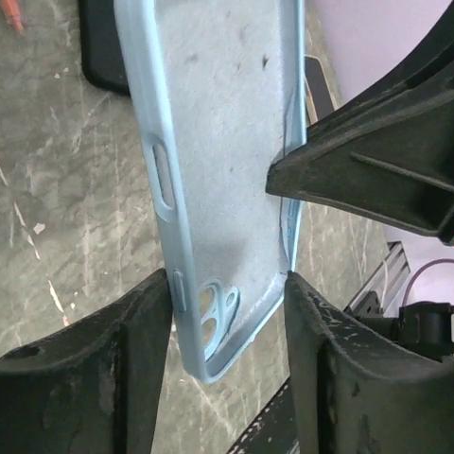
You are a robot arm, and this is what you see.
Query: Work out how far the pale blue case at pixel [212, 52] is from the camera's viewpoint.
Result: 12.0 centimetres
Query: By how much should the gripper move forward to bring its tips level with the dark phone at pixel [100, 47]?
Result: 25.0 centimetres
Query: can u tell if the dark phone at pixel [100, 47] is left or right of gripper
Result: left
